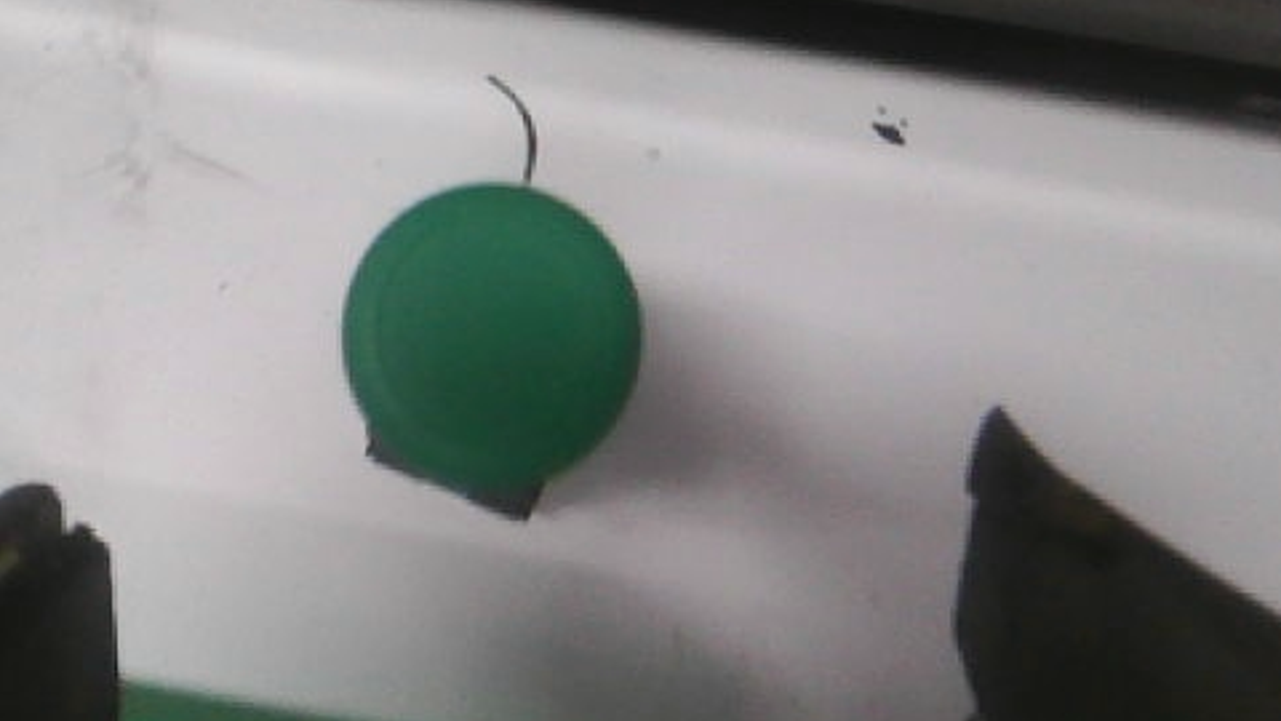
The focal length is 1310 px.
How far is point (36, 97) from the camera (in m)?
0.250
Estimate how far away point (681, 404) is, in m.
0.239
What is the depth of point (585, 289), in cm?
16.9
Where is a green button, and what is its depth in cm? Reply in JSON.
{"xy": [492, 340], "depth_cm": 16.7}
